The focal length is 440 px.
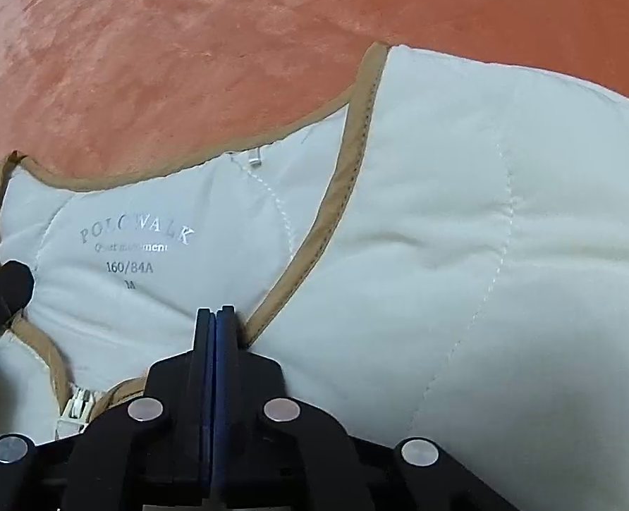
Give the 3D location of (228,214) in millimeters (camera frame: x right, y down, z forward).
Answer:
(-25, -12, 126)

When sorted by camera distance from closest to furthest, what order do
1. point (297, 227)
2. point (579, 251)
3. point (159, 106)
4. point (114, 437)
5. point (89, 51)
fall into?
point (114, 437) → point (579, 251) → point (297, 227) → point (159, 106) → point (89, 51)

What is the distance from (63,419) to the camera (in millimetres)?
104

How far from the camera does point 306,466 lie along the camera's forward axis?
0.064m

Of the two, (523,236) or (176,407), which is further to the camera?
(523,236)

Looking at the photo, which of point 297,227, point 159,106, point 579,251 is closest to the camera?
point 579,251

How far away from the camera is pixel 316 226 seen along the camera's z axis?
11.6cm

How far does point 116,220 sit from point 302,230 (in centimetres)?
6.5

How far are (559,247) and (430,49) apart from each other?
79mm

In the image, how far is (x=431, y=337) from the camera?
0.320 ft

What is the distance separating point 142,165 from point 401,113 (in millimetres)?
92

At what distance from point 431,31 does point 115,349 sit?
0.149 metres

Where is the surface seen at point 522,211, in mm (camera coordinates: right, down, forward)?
(54, -10, 103)

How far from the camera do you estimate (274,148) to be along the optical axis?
13.2 cm

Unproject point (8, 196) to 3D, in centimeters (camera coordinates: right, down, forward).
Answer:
(-13.4, -2.4, 15.7)

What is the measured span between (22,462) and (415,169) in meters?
0.111

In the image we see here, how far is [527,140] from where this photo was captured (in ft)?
0.353

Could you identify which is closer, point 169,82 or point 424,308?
point 424,308

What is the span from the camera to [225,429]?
0.075 meters

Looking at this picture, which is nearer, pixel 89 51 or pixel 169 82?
pixel 169 82

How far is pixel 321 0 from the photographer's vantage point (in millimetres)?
161

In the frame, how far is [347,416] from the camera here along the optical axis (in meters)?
0.095

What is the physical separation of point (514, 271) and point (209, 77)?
0.130 meters
